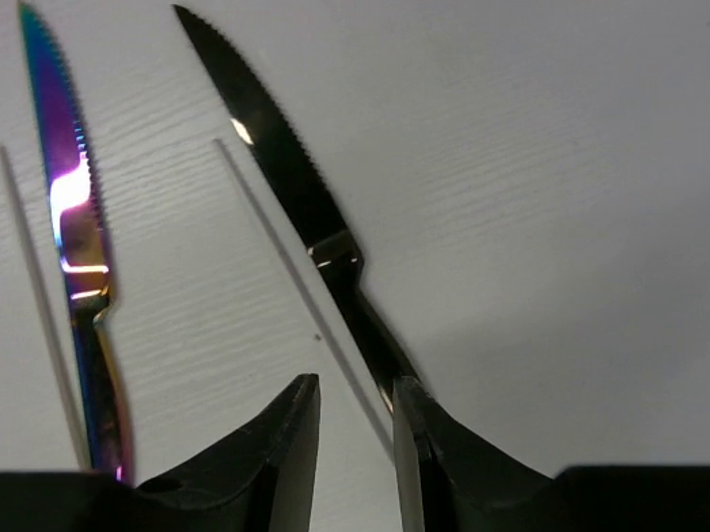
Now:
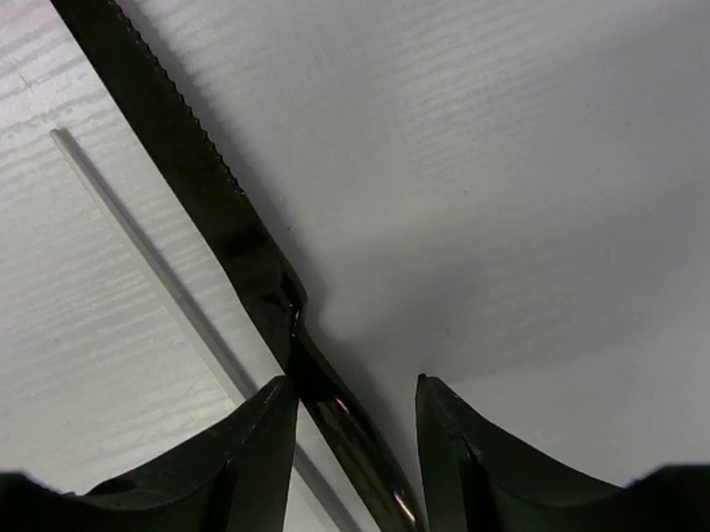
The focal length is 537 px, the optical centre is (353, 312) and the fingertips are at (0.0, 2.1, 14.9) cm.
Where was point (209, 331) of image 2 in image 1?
[297, 288]
